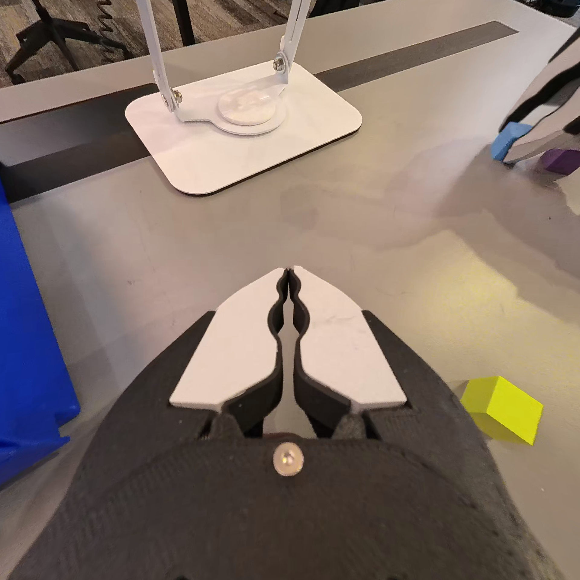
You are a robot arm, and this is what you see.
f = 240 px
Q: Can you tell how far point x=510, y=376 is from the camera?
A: approximately 6.6 in
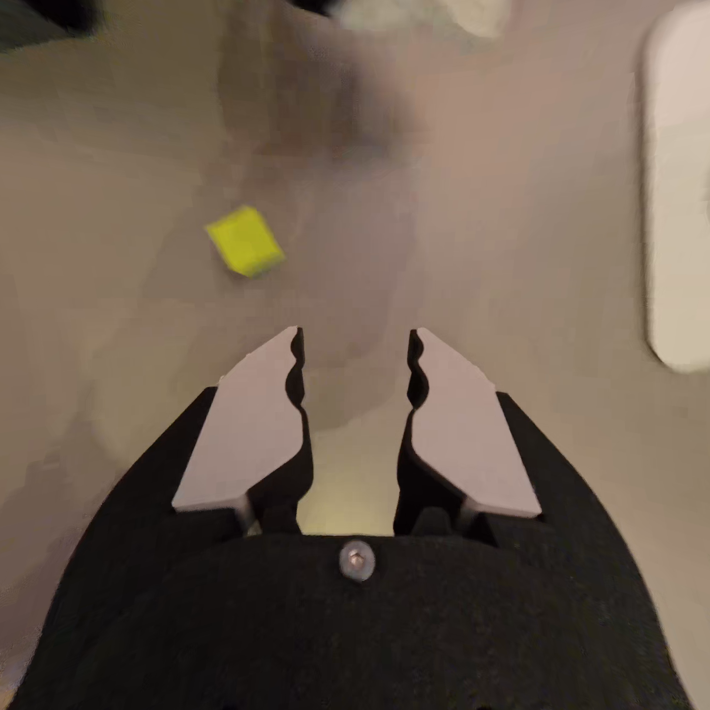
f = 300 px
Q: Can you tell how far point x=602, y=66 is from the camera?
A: approximately 7.2 in
